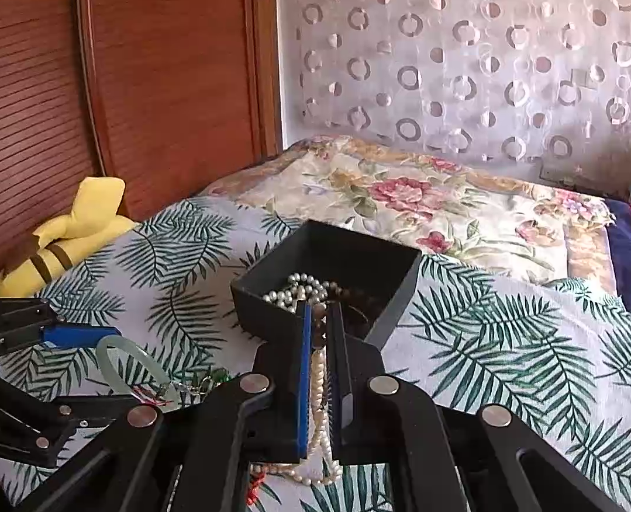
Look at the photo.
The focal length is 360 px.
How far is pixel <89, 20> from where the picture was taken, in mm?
648 millimeters
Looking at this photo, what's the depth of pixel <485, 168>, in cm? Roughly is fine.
193 centimeters
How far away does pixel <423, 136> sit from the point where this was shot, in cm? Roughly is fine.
202 centimeters
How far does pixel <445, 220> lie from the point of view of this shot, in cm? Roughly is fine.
103 centimeters
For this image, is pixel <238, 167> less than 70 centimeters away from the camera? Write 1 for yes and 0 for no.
0
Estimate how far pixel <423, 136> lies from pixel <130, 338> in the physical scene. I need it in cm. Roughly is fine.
206 centimeters
